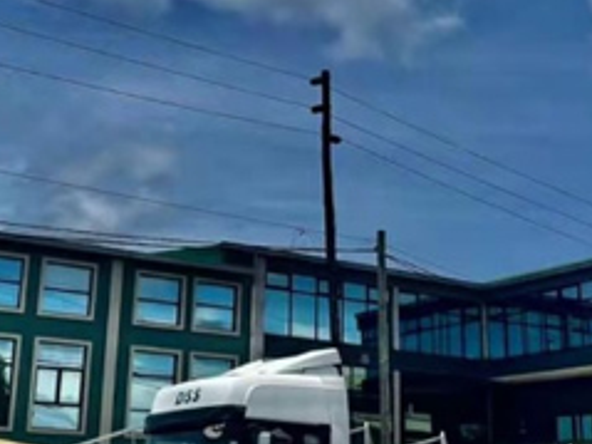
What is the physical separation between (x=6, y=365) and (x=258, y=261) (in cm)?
1000

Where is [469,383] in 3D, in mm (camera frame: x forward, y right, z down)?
(45435, 7072, 6586)

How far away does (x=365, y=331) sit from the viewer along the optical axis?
42940 millimetres

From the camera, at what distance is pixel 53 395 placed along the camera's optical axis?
34996 millimetres

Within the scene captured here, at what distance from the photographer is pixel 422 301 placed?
45795 millimetres

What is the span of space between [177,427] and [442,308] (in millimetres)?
29356

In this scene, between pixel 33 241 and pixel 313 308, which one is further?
pixel 313 308

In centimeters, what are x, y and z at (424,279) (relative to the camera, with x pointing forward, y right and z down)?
(4550, 527, 235)

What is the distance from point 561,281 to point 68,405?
2034 centimetres

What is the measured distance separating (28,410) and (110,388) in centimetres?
279

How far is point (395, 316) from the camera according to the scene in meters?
44.4

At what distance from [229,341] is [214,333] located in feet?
1.99

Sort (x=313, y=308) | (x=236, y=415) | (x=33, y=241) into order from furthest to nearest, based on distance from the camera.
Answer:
(x=313, y=308) → (x=33, y=241) → (x=236, y=415)

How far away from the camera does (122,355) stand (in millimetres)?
36376

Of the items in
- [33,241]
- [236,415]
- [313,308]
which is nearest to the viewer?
[236,415]

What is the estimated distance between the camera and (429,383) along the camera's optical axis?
146 feet

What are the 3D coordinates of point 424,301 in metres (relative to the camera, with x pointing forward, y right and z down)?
(45.83, 5.30, 3.28)

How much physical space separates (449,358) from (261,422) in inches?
1124

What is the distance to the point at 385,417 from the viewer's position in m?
24.9

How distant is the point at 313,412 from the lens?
17752 millimetres

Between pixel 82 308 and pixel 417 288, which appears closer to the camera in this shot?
pixel 82 308

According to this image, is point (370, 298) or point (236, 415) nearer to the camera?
point (236, 415)

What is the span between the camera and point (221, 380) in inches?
691
